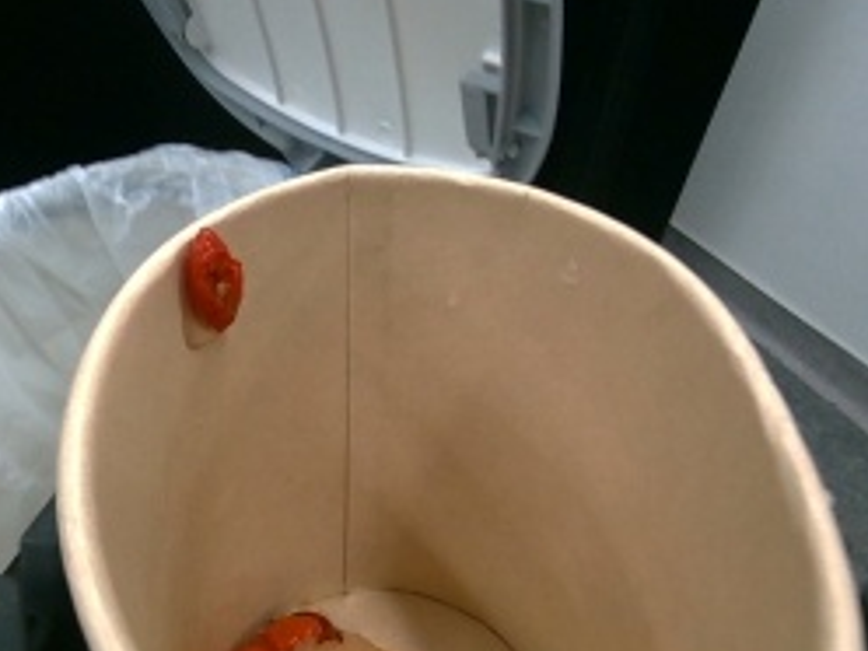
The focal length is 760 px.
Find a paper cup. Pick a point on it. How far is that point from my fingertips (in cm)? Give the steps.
Where the fingertips would meet: pixel (386, 453), depth ≈ 11.2 cm
Paper cup: pixel (474, 435), depth ≈ 13.7 cm
Ahead = object depth - fingertip depth = 13.7 - 11.2 = 2.5 cm
Right of the fingertips ≈ 1.8 cm
Down from the fingertips ≈ -0.2 cm
Total distance = √(ahead² + right² + down²) = √(2.5² + 1.8² + (-0.2)²) = 3.1 cm
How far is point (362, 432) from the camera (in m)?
0.149
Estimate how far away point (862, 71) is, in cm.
124.8
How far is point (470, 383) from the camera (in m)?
0.130
